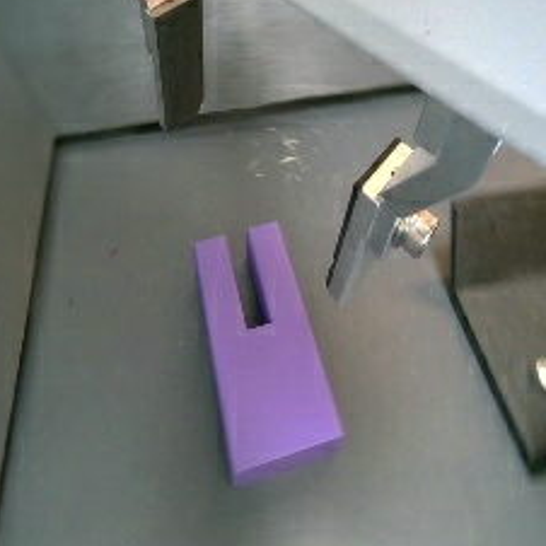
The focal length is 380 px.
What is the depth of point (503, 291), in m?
0.217
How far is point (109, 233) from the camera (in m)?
0.254
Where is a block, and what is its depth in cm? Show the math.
Pixel: (276, 402)
Opposite edges: (214, 365), (312, 339)
Size in pixels = √((312 - 214)² + (365 - 339)²) = 101 px
Real size ≈ 5.0 cm
Distance from the camera = focal length · real size / size in pixels = 380 · 5.0 / 101 = 18.8 cm
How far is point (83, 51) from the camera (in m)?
0.284
